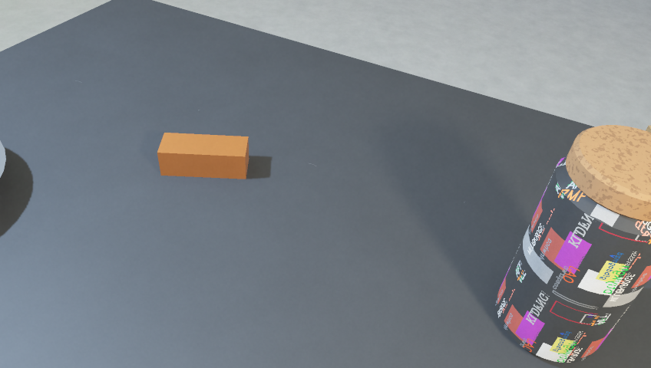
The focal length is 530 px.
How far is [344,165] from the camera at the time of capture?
45.8 cm

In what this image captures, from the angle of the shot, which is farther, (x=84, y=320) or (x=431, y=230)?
(x=431, y=230)

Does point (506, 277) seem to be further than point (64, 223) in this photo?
No

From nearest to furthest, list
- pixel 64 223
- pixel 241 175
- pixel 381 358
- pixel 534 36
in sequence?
pixel 381 358
pixel 64 223
pixel 241 175
pixel 534 36

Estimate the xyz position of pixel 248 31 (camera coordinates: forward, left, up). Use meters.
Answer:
(0.639, 0.093, 0.184)

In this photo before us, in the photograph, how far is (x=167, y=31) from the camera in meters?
0.624

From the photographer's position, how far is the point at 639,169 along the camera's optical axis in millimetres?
253

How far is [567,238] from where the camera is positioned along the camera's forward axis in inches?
10.66

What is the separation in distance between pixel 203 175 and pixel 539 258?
26.2cm

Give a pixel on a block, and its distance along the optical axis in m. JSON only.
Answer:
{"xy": [203, 156], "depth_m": 0.418}

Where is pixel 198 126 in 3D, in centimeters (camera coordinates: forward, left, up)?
(48.5, 11.6, 5.2)

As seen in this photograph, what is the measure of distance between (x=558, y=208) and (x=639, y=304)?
0.500 ft

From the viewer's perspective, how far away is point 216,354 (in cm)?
31.5

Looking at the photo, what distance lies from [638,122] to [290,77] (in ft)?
5.491

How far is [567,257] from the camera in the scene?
275mm

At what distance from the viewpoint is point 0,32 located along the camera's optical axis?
6.440 ft

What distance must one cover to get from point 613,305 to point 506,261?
10.6 cm

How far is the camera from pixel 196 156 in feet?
1.373
